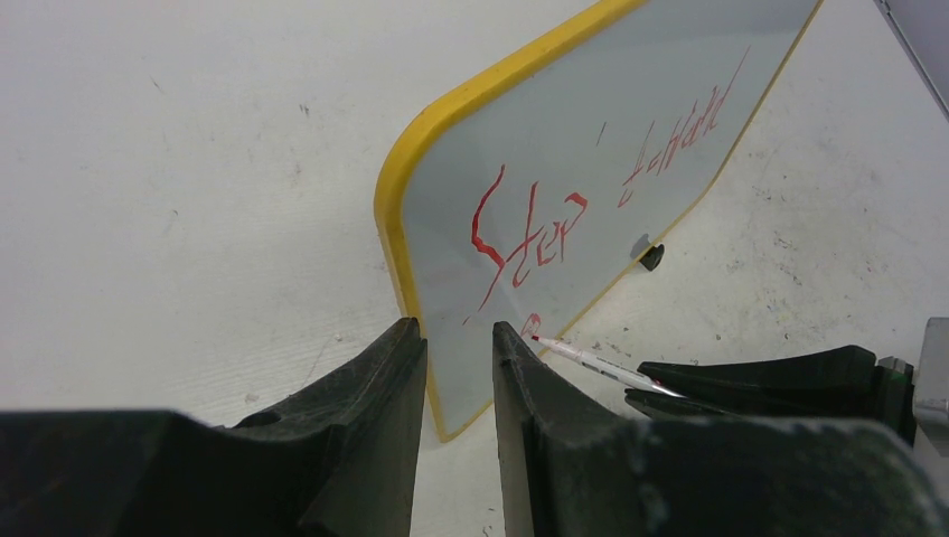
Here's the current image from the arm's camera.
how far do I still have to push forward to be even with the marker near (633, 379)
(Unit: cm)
Approximately 6.0 cm
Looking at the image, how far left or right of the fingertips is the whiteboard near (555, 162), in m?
0.035 m right
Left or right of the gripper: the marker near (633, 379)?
Right
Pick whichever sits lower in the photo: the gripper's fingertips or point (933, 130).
The gripper's fingertips
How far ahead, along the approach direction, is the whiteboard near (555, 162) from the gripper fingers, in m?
Approximately 0.062 m
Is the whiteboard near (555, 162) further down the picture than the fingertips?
No
